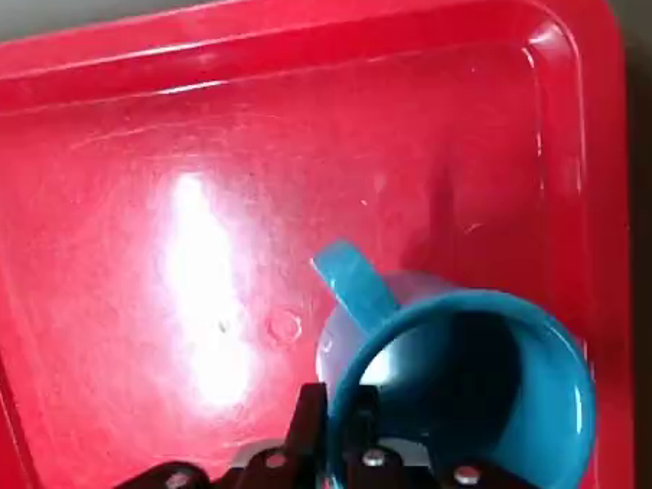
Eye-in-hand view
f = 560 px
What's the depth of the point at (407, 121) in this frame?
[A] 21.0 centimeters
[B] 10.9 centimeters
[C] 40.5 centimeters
[A] 21.0 centimeters
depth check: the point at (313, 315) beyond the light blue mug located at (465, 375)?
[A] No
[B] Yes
[B] Yes
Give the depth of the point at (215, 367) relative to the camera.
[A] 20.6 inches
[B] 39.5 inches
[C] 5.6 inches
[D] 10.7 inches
[D] 10.7 inches
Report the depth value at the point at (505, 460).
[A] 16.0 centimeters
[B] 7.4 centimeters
[A] 16.0 centimeters
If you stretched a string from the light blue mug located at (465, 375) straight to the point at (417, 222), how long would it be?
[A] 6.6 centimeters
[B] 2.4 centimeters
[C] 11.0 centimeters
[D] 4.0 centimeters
[A] 6.6 centimeters
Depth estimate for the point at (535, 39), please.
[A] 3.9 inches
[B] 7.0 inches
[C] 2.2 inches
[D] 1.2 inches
[B] 7.0 inches
